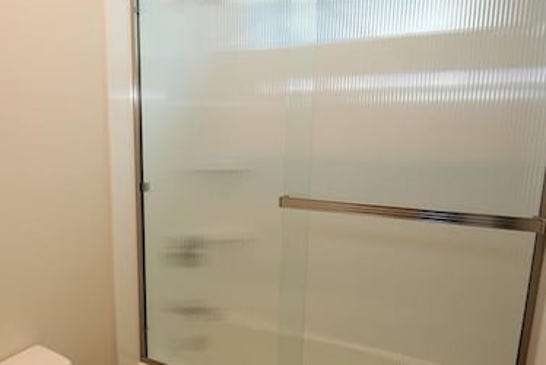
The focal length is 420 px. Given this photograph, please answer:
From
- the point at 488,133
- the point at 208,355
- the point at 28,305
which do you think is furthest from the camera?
the point at 208,355

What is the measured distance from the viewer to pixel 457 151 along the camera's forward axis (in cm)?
162

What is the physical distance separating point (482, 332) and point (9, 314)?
1.64 meters

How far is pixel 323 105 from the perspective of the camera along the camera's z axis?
1678 millimetres

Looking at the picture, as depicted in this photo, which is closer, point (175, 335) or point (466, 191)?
point (466, 191)

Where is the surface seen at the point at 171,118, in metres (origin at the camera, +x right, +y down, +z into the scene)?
(-0.45, -0.27, 1.78)

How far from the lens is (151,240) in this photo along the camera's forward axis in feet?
5.91

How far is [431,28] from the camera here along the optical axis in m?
1.53

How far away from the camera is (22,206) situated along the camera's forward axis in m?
1.20

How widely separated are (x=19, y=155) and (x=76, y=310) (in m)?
0.62

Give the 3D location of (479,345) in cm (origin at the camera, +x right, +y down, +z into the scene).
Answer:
(71, 59, 164)

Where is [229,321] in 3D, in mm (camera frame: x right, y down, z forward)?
(-209, 648, 1915)

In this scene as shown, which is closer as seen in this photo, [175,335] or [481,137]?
[481,137]

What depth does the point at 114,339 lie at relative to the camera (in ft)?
5.44

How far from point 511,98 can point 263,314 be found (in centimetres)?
122

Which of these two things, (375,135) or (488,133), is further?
(375,135)

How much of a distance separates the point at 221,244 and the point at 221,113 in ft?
1.92

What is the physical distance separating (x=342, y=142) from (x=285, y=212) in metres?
0.40

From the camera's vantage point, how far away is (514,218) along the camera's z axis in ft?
4.56

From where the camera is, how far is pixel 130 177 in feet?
5.49

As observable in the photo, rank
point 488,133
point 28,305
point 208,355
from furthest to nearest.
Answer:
point 208,355
point 488,133
point 28,305

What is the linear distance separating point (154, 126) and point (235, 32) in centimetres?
51

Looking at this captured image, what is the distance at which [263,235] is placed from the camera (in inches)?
72.9
